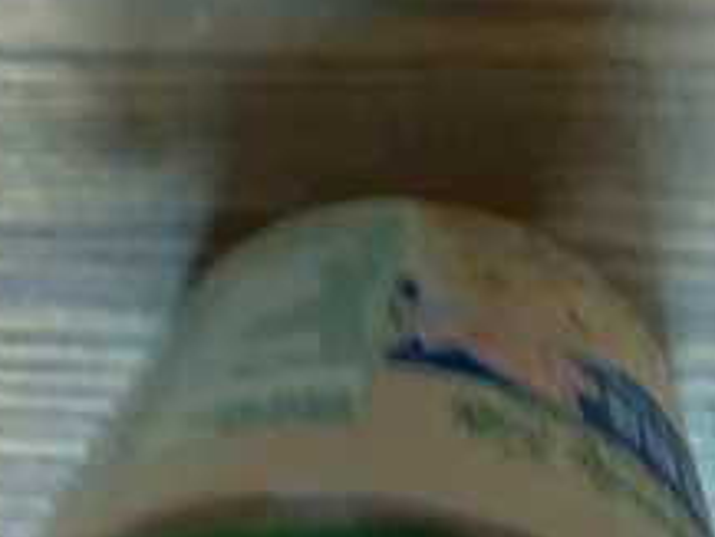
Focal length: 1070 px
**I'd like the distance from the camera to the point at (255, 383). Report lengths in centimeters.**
9.2

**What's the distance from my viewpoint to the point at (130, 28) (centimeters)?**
12.4

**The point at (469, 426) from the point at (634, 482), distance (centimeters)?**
1.6

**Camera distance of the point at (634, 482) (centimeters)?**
8.9

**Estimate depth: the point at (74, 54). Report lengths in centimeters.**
12.6

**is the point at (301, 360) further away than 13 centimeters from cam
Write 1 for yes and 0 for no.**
0

